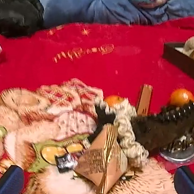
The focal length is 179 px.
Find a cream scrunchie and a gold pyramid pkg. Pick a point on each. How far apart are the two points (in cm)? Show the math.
Cream scrunchie: at (132, 135), depth ≈ 15.1 cm
Gold pyramid pkg: at (104, 162), depth ≈ 13.6 cm
Offset in the image plane ≈ 3.1 cm
Depth offset = 15.1 − 13.6 = 1.5 cm
Straight-line distance = √(offset in the image plane² + depth offset²) = √(3.1² + 1.5²) = 3.4 cm
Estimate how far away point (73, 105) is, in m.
0.26
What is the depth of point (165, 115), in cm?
17.2
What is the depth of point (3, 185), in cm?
8.1
